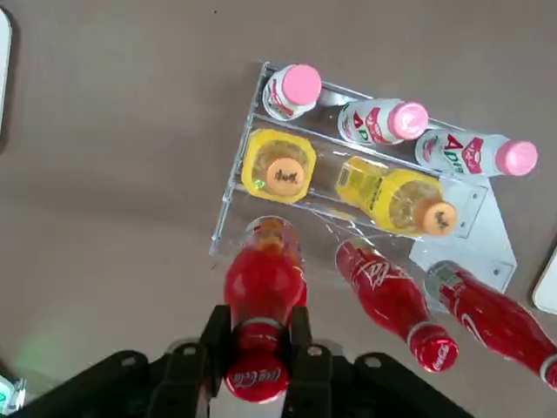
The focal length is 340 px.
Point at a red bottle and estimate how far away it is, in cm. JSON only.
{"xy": [392, 300], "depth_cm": 27.5}
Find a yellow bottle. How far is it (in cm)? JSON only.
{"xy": [401, 199], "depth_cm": 30.2}
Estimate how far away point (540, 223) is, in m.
0.617
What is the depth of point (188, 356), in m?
0.105
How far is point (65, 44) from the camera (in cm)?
48.7
